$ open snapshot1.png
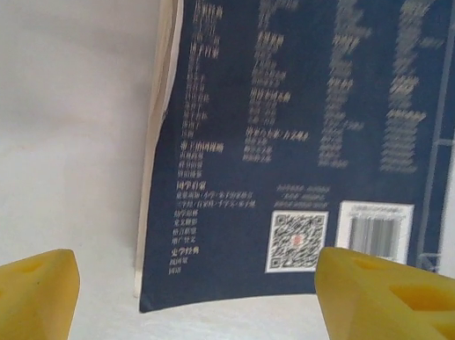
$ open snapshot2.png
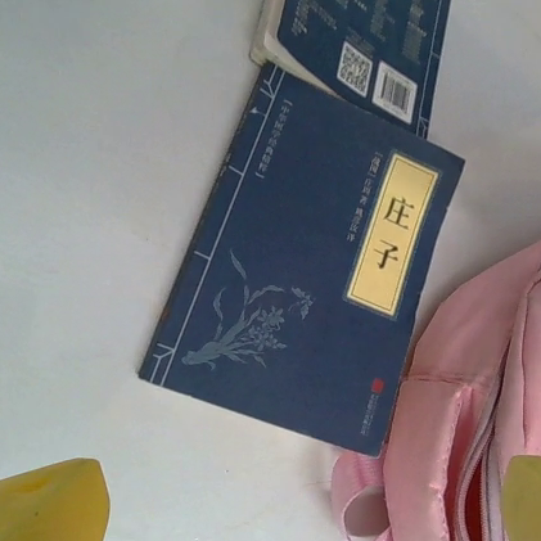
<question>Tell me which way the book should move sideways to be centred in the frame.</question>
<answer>left</answer>
